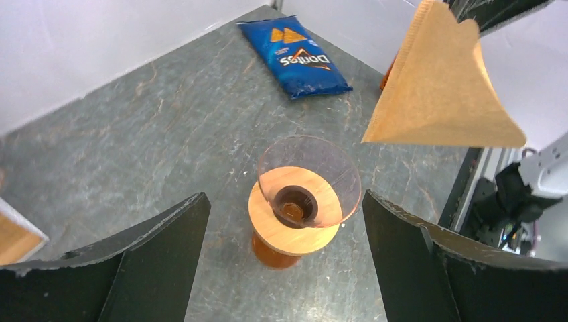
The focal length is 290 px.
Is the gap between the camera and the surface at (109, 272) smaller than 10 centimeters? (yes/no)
Yes
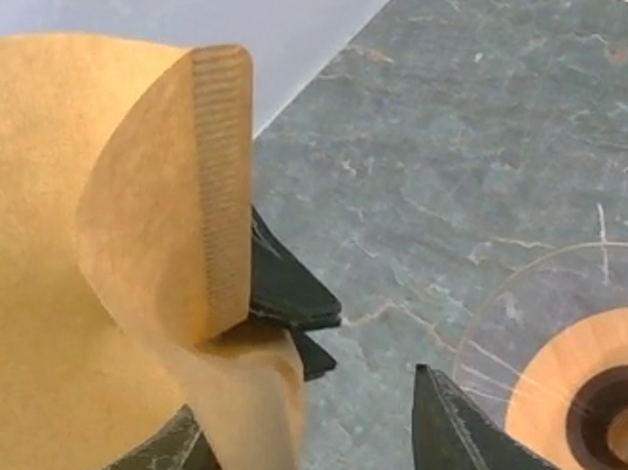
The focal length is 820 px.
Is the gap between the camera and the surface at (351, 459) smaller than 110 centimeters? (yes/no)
Yes
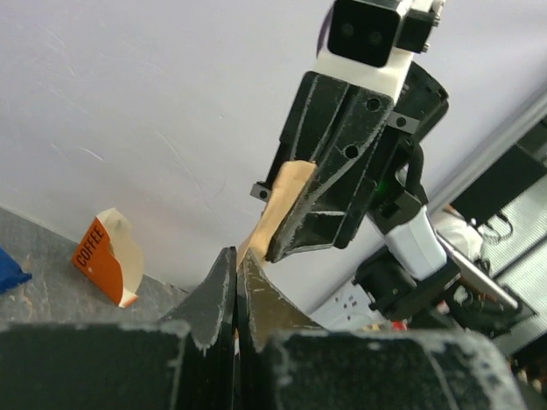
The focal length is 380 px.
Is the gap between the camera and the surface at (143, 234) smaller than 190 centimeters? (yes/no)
Yes
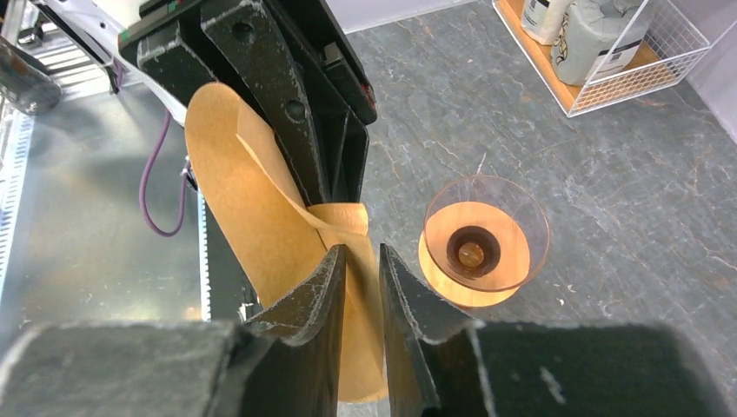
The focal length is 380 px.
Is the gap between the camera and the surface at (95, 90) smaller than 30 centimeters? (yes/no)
No
